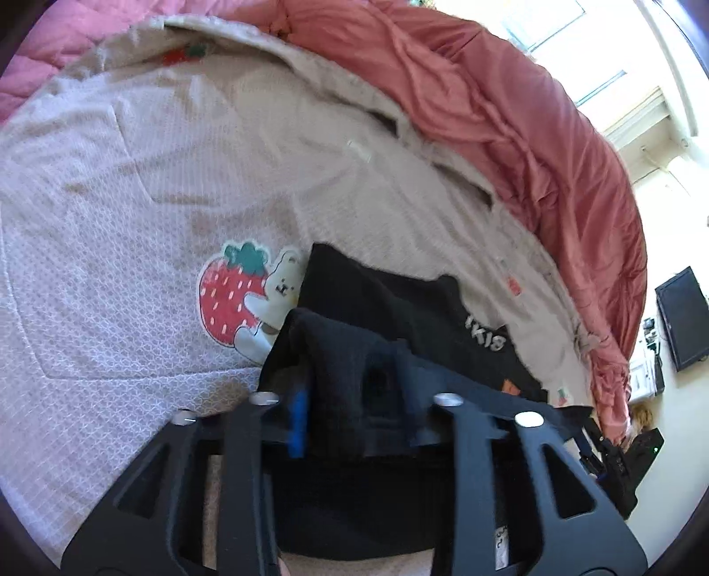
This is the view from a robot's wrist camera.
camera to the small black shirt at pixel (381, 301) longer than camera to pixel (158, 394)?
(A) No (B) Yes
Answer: B
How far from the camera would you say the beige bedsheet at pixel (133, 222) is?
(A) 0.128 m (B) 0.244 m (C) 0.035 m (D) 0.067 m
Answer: A
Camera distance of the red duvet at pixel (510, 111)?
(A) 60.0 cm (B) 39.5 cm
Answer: B
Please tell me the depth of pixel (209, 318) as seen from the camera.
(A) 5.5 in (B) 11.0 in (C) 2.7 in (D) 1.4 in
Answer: A
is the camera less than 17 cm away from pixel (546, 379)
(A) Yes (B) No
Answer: B
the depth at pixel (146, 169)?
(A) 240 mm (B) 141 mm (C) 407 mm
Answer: B
